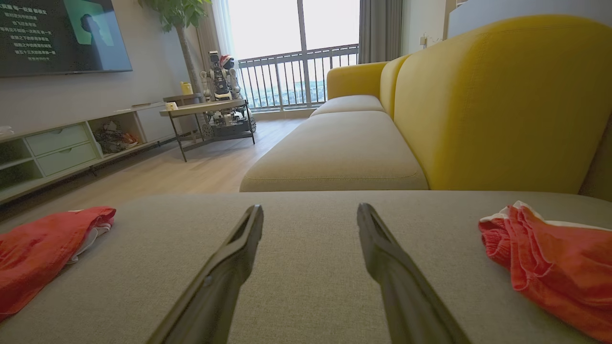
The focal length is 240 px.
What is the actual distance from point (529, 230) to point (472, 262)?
6.7 centimetres

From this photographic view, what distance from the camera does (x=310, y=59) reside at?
3.767m

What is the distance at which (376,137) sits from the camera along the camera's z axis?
0.923 meters

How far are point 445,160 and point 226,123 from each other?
298.1cm

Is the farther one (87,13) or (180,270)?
(87,13)

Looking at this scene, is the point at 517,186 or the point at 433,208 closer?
the point at 433,208

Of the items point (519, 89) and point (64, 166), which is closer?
point (519, 89)

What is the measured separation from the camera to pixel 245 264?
0.274 ft

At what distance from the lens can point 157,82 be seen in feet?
9.714

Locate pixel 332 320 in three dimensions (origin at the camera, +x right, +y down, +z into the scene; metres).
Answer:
(0.025, 0.125, 0.227)

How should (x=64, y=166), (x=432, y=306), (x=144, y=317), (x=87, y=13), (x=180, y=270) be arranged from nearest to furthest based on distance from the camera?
1. (x=432, y=306)
2. (x=144, y=317)
3. (x=180, y=270)
4. (x=64, y=166)
5. (x=87, y=13)

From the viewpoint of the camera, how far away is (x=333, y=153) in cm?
77.4

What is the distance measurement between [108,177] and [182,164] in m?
0.639

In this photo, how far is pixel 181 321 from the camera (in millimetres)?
59

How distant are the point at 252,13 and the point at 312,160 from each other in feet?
13.547

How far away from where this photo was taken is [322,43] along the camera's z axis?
363.2 centimetres

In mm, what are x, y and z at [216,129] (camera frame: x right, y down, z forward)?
(-1133, -785, 2990)

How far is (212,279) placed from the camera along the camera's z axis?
7.1 centimetres

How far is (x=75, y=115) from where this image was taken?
2097 mm

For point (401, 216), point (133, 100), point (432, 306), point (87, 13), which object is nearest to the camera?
point (432, 306)

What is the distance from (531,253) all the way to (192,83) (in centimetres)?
401.9

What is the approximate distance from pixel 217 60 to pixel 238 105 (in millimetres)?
900

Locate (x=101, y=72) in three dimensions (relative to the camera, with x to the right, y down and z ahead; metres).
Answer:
(-2.041, -1.182, 2.273)
